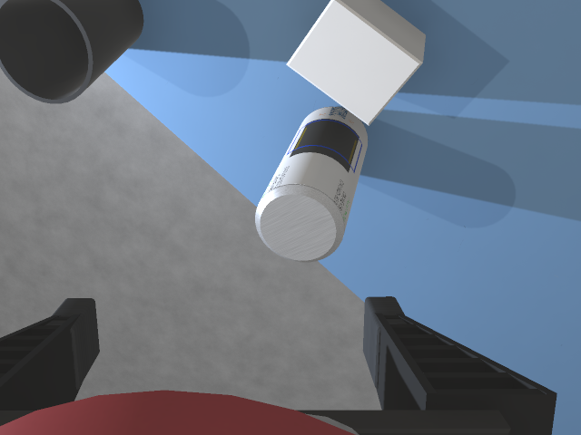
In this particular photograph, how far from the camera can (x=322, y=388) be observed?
1451 millimetres

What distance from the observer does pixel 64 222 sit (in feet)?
4.469

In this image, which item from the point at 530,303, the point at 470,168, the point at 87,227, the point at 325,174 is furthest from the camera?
the point at 87,227

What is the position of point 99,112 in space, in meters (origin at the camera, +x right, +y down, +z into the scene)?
(-0.394, -0.216, 1.189)

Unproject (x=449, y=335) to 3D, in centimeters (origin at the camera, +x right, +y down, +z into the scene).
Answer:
(13.9, 10.4, 52.4)

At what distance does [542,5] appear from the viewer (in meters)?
0.377

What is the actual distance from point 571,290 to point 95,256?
1153mm

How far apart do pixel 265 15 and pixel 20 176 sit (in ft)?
3.574

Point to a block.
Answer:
[359, 55]

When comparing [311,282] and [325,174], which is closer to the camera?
[325,174]

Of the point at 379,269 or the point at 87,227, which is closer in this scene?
the point at 379,269

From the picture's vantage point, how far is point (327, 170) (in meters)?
0.350

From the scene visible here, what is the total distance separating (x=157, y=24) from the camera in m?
0.436

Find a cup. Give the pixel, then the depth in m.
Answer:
[57, 43], 0.413 m

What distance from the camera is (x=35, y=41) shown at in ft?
1.295

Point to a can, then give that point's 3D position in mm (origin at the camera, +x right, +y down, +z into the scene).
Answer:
(313, 187), at (13, -17, 330)

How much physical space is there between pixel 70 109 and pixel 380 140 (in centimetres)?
93.5

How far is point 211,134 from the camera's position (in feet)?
1.553

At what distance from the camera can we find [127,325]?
4.905ft

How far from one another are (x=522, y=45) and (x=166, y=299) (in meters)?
1.163
